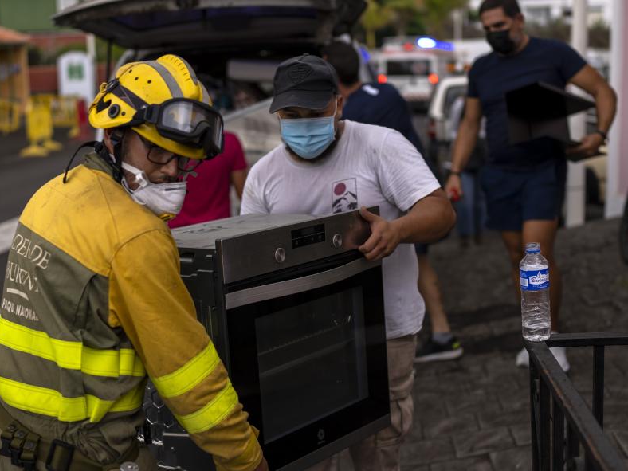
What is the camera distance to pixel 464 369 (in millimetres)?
6080

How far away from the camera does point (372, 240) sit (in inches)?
121

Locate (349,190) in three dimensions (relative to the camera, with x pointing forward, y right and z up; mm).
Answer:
(3615, 126, 161)

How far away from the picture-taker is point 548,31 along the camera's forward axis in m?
51.9

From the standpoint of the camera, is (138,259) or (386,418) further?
(386,418)

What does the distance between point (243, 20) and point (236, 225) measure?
3654 mm

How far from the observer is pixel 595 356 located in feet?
9.64

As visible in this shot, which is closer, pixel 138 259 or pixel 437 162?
pixel 138 259

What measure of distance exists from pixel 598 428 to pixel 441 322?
13.7ft

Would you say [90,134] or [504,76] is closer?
[504,76]

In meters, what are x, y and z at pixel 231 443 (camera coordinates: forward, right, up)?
(2.63, -0.21, -0.54)

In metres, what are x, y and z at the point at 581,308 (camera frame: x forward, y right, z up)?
(7.01, 1.86, -0.51)

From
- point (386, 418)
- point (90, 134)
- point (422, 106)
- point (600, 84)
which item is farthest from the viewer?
point (422, 106)

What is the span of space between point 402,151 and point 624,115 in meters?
7.00

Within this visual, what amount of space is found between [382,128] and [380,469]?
4.04ft

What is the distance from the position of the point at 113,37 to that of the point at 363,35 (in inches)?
1851

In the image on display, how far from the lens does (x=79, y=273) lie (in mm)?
2476

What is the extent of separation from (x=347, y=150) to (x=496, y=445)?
1906 mm

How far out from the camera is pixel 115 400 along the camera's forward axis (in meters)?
2.57

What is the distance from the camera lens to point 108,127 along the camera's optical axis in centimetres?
257

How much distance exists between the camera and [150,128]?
2556mm

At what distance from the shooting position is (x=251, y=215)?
135 inches

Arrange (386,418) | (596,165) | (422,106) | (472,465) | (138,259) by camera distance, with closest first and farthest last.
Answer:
(138,259) → (386,418) → (472,465) → (596,165) → (422,106)
